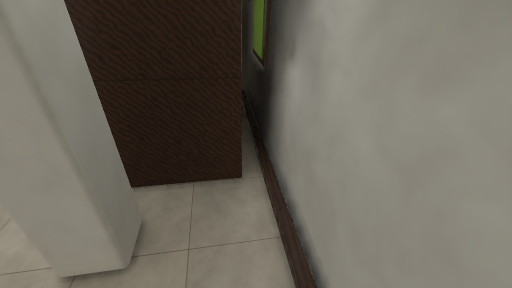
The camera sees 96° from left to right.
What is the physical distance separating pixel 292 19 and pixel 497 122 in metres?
1.21

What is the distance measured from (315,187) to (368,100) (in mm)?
589

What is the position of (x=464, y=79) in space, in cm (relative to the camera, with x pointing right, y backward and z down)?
(40.4, -44.9, -12.5)

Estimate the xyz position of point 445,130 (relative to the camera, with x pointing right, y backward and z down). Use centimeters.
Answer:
(40.3, -49.3, -2.9)

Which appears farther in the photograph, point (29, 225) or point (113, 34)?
point (113, 34)

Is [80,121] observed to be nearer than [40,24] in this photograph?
No

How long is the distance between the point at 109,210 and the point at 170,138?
0.65m

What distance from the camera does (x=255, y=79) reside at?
2.73m

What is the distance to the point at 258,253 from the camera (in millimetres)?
1413

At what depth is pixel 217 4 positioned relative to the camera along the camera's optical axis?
1.26m

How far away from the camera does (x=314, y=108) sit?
114.3 centimetres

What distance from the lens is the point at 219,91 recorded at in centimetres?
153.0

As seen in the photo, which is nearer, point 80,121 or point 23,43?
point 23,43

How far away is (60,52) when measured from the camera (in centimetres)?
84.0

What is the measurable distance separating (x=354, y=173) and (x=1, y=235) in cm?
210.9

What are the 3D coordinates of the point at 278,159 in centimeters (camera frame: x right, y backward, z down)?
(18.6, -191.1, 12.8)

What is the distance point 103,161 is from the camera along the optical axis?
109.6cm

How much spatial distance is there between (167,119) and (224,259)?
38.13 inches

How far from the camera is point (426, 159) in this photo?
1.781 ft

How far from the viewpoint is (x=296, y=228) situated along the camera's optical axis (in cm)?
155.8

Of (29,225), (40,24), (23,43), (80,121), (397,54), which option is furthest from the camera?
(29,225)

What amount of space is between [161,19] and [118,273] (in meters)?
1.42

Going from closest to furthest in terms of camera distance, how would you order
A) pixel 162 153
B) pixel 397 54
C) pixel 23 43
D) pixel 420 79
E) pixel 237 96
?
pixel 420 79
pixel 397 54
pixel 23 43
pixel 237 96
pixel 162 153
